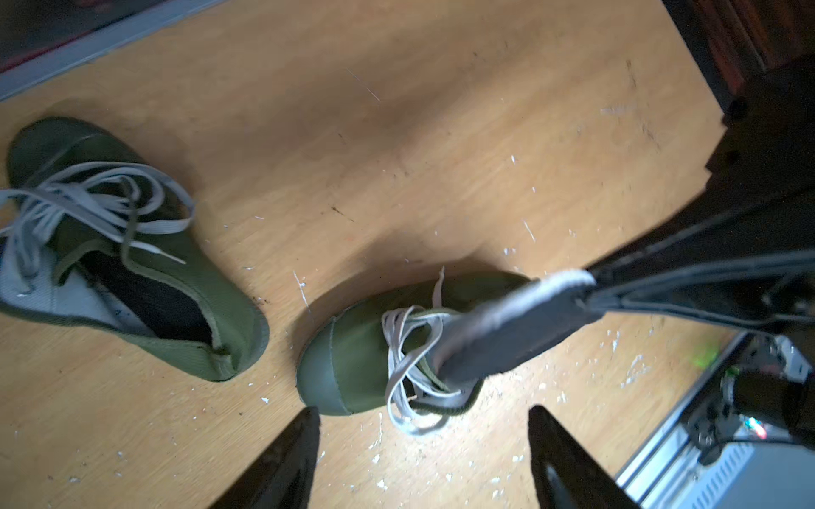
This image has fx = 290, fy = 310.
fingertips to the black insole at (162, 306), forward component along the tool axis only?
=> Still 0.133 meters.
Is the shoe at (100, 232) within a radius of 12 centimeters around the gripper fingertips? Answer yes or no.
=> no
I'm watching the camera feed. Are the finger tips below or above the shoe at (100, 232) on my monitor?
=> In the 2D image, the finger tips are below the shoe at (100, 232).
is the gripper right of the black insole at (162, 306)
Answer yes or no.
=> yes
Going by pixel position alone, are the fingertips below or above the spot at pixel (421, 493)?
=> In the photo, the fingertips are above the spot at pixel (421, 493).
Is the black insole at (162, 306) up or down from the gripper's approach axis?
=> Move down.
